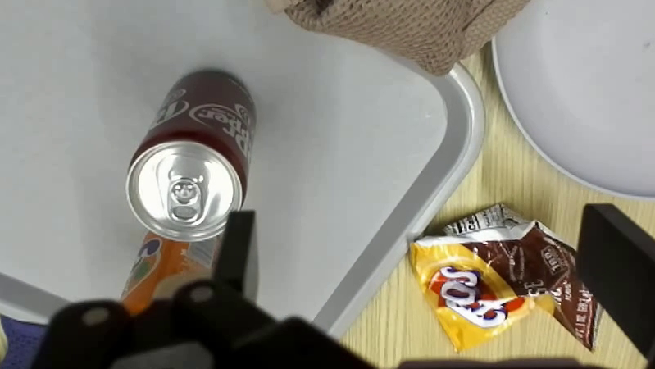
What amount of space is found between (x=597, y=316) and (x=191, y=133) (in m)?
0.288

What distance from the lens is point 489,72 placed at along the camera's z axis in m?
0.371

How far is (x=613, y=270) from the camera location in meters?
0.144

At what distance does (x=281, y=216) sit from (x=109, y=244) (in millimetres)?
121

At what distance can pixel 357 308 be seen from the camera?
0.431 m

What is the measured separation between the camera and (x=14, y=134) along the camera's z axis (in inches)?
14.49

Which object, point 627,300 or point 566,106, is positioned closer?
point 627,300

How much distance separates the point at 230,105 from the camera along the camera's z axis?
315mm

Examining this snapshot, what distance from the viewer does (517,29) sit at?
35.3cm

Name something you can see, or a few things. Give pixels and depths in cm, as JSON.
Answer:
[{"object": "crumpled wrapper", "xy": [489, 279], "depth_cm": 40.7}]

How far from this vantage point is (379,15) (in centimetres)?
27.1

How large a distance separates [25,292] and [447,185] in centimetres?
30.1

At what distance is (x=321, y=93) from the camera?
1.211 feet

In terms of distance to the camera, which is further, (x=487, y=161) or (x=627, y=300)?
(x=487, y=161)

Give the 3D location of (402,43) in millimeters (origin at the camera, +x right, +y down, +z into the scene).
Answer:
(37, -69, 293)

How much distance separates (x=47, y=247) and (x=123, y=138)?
102 millimetres

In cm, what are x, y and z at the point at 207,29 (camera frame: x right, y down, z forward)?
(-7.0, -9.1, 34.6)

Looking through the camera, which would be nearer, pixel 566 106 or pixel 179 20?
pixel 179 20
